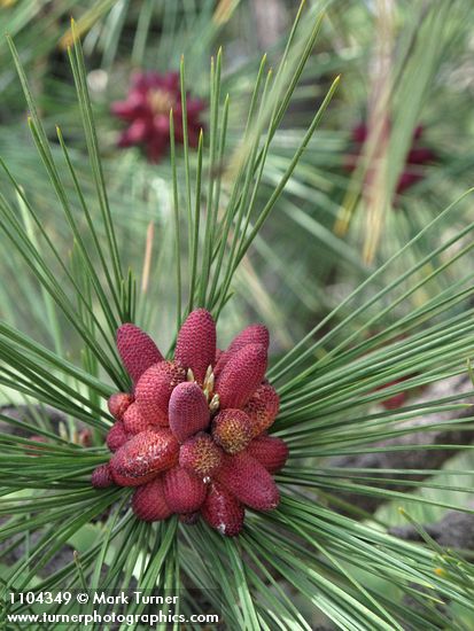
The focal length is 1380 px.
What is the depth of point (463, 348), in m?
0.330
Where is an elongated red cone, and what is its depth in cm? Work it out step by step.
Pixel: (196, 343)
Endpoints: (196, 380), (200, 309)
Apparent size = √((200 − 196)² + (380 − 309)²) = 71 px
Real size ≈ 1.7 cm
Depth = focal length × real size / apparent size = 1380 × 1.7 / 71 = 33.0 cm
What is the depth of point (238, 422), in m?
0.327
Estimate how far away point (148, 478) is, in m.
0.335
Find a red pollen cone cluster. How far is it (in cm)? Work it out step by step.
Pixel: (195, 426)
Endpoints: (191, 313), (197, 517)
Apparent size = √((197 − 191)² + (517 − 313)²) = 204 px
Real size ≈ 5.0 cm
Depth = focal length × real size / apparent size = 1380 × 5.0 / 204 = 33.8 cm
